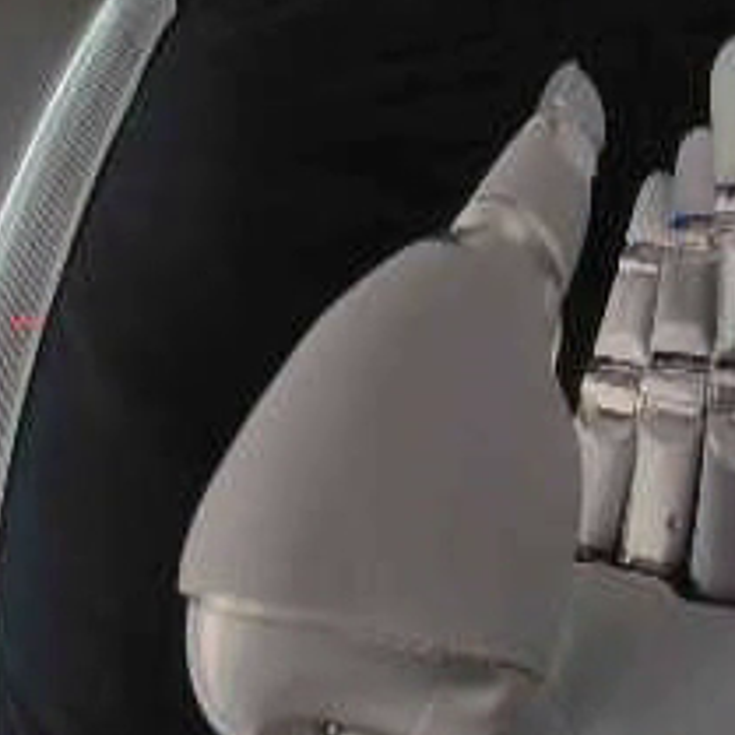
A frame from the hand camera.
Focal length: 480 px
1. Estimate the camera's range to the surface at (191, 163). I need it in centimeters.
Roughly 108.7 cm from the viewpoint.
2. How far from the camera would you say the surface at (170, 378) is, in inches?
35.7 in, roughly.
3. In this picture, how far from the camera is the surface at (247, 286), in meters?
The surface at (247, 286) sits about 0.886 m away.
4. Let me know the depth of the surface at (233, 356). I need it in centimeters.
Estimated at 85.1 cm.
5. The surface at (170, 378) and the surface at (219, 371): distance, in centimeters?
I'd say 12.5 cm.
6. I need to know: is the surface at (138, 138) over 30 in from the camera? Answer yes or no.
yes
